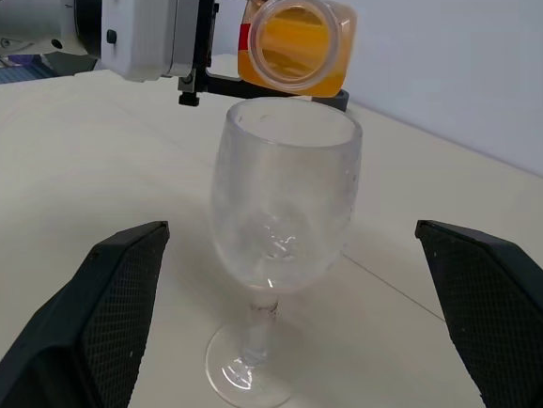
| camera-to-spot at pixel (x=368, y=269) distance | 36.0cm |
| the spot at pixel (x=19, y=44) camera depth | 19.0cm |
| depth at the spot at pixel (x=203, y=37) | 17.1cm |
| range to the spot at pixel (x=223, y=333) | 27.5cm |
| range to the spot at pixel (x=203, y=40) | 17.2cm |
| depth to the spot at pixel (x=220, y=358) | 25.9cm |
